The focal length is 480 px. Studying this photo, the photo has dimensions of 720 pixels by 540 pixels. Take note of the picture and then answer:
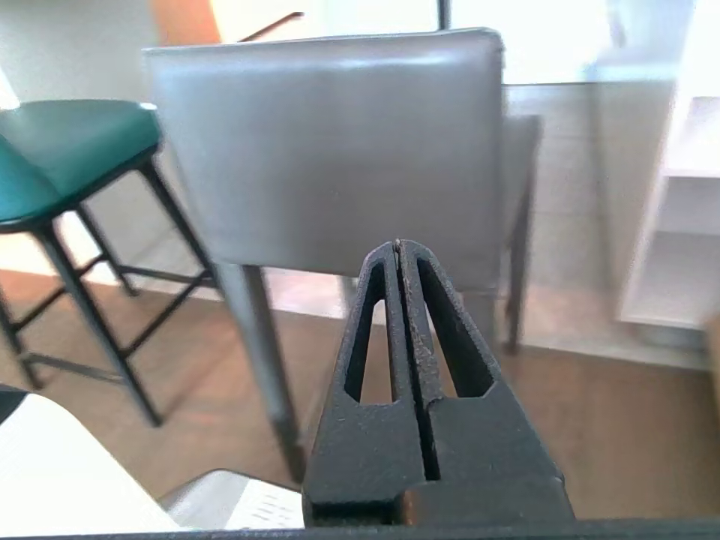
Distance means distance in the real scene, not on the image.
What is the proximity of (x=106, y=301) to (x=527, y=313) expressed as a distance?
1.27m

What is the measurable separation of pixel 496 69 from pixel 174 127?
0.34m

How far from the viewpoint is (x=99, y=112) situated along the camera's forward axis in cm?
96.3

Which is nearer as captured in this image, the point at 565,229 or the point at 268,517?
the point at 268,517

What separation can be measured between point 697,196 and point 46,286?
195.2cm

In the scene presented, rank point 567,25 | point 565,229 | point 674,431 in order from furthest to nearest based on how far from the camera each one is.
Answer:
point 567,25
point 565,229
point 674,431

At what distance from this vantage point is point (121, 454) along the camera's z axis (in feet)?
3.54

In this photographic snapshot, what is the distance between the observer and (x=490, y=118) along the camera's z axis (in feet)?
1.32

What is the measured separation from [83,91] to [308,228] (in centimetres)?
126.9

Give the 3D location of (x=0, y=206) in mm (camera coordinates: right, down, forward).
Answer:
(-589, -104, 784)

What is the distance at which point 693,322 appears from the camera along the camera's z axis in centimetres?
95.6

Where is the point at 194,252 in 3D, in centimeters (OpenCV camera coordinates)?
(-40.7, -4.2, 119.0)

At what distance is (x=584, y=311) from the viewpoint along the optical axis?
47.04 inches

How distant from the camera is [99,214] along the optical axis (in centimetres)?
154.0

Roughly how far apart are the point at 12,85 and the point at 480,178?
1.35m

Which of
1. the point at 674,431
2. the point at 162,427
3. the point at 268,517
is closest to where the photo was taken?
the point at 268,517

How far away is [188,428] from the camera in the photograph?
3.605ft

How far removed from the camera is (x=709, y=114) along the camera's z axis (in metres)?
0.92

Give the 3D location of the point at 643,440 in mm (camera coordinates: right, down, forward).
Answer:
(544, 327, 913)

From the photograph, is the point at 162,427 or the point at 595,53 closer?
the point at 162,427

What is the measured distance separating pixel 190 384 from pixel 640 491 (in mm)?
994

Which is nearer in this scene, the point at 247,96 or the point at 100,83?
the point at 247,96

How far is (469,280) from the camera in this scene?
51.1 cm
